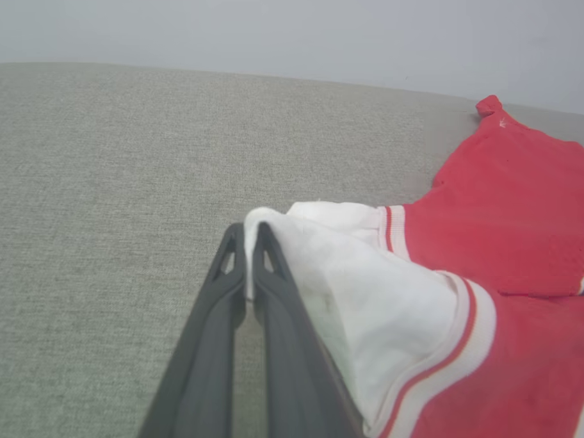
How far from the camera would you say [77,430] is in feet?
0.371

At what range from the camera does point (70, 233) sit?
6.51 inches

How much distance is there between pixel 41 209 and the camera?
0.565 ft

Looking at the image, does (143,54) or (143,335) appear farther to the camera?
(143,54)

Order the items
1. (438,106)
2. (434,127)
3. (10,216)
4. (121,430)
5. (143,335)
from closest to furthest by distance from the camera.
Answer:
(121,430) → (143,335) → (10,216) → (434,127) → (438,106)

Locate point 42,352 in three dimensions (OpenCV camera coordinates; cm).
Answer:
(-10.9, 5.9, 12.6)

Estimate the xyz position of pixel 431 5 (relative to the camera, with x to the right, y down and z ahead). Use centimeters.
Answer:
(23.1, -35.5, 51.9)

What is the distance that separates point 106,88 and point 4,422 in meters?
0.297

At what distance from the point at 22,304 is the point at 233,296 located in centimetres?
13.2

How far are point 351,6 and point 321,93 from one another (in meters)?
0.253

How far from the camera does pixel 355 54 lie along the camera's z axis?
557mm

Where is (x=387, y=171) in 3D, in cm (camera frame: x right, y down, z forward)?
(7.6, -3.8, 25.6)

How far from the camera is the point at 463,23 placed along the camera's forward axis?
0.545 metres

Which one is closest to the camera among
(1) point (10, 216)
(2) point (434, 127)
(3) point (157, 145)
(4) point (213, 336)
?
(4) point (213, 336)

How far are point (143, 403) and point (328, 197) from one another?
0.524 feet

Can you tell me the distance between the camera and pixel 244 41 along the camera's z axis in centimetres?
51.4

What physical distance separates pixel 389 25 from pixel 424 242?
0.486 m

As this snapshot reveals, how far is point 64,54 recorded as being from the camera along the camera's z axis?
0.480 metres

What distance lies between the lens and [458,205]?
0.237 m

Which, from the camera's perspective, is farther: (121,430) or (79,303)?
(79,303)

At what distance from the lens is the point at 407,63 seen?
582 millimetres

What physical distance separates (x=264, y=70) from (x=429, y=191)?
419 mm

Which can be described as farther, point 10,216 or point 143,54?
point 143,54
